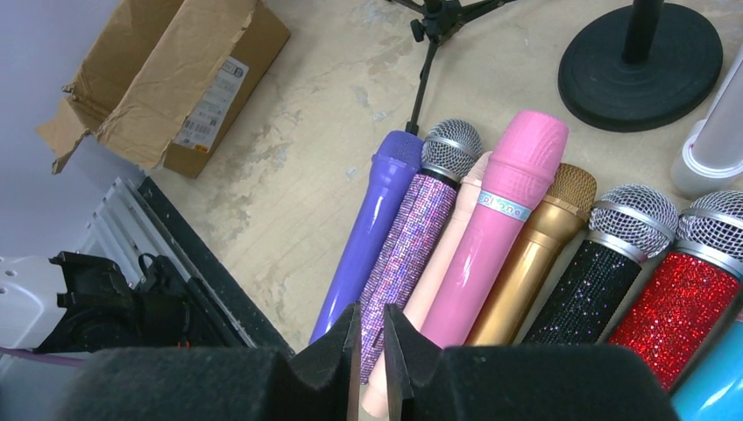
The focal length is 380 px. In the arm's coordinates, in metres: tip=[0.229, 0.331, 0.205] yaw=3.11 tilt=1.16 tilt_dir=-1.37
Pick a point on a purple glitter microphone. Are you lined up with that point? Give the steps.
Purple glitter microphone: pixel (452, 145)
Spot straight below the gripper: (469, 332)
Offset right in the picture ≈ 0.002 m
Offset up in the picture ≈ 0.147 m
Picture right, in the arm's axes = (cos(yaw), sin(yaw)) = (cos(3.11), sin(3.11)) = (-1.000, 0.032)
Picture up, in the arm's axes = (-sin(yaw), cos(yaw)) = (-0.032, -1.000)
Move = offset right × picture right + offset up × picture up = 0.002 × (-1.000, 0.032) + 0.147 × (-0.032, -1.000) = (-0.007, -0.147) m
New position = tip + move = (0.229, 0.331) + (-0.007, -0.147) = (0.222, 0.184) m
Length of the move = √((-0.007)² + (-0.147)²) = 0.147 m
Lined up (within 0.02 m)? 0.147 ≥ 0.02, so no
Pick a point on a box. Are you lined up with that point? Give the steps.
Box: pixel (176, 63)
Spot straight below the gripper: (469, 332)
Offset right in the picture ≈ -0.274 m
Offset up in the picture ≈ 0.286 m
Picture right, in the arm's axes = (cos(yaw), sin(yaw)) = (cos(3.11), sin(3.11)) = (-1.000, 0.032)
Picture up, in the arm's axes = (-sin(yaw), cos(yaw)) = (-0.032, -1.000)
Move = offset right × picture right + offset up × picture up = -0.274 × (-1.000, 0.032) + 0.286 × (-0.032, -1.000) = (0.265, -0.295) m
New position = tip + move = (0.229, 0.331) + (0.265, -0.295) = (0.494, 0.036) m
Length of the move = √(0.265² + (-0.295)²) = 0.397 m
Lined up (within 0.02 m)? 0.397 ≥ 0.02, so no
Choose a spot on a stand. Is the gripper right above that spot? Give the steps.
Stand: pixel (640, 65)
Spot straight below the gripper: (469, 332)
Offset right in the picture ≈ 0.148 m
Offset up in the picture ≈ 0.193 m
Picture right, in the arm's axes = (cos(yaw), sin(yaw)) = (cos(3.11), sin(3.11)) = (-1.000, 0.032)
Picture up, in the arm's axes = (-sin(yaw), cos(yaw)) = (-0.032, -1.000)
Move = offset right × picture right + offset up × picture up = 0.148 × (-1.000, 0.032) + 0.193 × (-0.032, -1.000) = (-0.154, -0.188) m
New position = tip + move = (0.229, 0.331) + (-0.154, -0.188) = (0.075, 0.143) m
Length of the move = √((-0.154)² + (-0.188)²) = 0.243 m
Lined up (within 0.02 m)? 0.243 ≥ 0.02, so no
